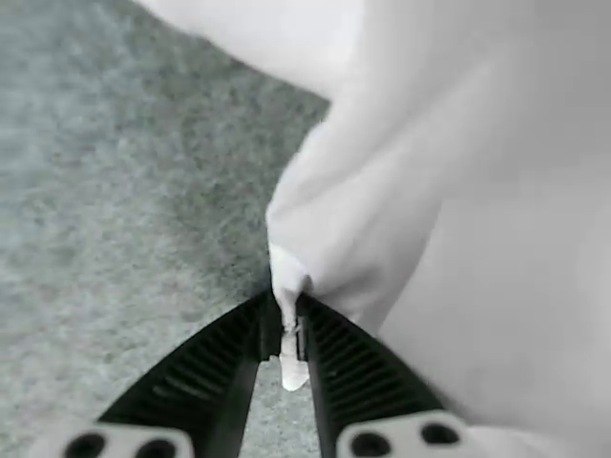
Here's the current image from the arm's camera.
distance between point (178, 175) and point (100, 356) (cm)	6
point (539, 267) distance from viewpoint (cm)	12
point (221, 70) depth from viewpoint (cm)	8
